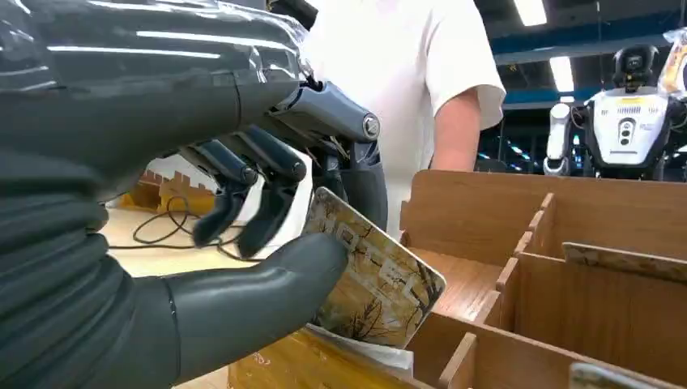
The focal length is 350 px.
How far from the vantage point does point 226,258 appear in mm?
487

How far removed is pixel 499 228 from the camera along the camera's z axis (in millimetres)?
227

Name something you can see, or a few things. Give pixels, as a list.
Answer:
- card [373, 275]

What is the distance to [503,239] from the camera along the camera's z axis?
225 millimetres

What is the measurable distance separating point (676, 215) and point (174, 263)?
466 mm

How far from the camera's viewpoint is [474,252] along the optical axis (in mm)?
236

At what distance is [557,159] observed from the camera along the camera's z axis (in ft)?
6.013

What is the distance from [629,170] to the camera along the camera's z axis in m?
1.634

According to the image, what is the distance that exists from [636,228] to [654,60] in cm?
210.8

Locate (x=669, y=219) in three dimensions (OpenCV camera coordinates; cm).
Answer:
(16.9, 1.2, 18.0)

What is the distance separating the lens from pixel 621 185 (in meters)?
0.191

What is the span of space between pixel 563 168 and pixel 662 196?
1.946m

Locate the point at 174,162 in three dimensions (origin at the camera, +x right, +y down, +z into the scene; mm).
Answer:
(-530, -108, 1113)

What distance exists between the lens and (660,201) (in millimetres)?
182
